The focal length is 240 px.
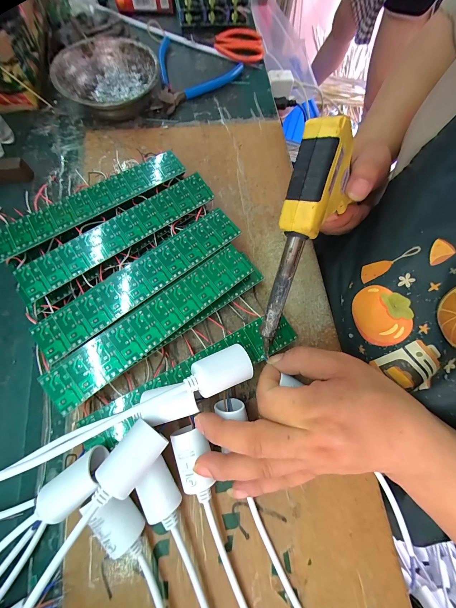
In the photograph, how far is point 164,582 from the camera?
187 millimetres

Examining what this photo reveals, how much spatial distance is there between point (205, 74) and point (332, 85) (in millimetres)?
1697

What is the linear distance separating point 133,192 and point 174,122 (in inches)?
6.16

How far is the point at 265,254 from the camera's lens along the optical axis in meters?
0.276

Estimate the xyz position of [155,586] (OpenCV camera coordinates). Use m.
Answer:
(-0.053, 0.207, 0.179)

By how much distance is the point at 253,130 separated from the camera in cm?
33.3

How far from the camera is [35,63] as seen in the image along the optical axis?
1.015 ft

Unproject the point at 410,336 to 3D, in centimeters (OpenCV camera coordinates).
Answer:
(14.3, 2.6, 19.1)

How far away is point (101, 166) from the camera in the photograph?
30.3 centimetres

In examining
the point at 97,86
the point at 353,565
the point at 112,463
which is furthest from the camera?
the point at 97,86

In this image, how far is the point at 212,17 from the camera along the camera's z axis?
38.6 cm

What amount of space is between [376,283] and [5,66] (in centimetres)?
46.7

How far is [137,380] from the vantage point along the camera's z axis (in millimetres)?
230

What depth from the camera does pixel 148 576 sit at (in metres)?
0.179

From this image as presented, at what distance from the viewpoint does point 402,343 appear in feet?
0.635

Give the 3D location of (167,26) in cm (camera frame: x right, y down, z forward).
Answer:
(-9.7, -44.4, 39.1)

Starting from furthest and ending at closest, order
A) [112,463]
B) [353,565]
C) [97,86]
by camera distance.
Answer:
[97,86] > [353,565] > [112,463]

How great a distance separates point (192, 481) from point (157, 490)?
0.087 feet

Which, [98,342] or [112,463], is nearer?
[112,463]

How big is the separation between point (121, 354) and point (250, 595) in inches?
8.31

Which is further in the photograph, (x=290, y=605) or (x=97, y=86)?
(x=97, y=86)

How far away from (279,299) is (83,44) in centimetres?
42.5

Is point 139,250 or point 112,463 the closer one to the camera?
point 112,463
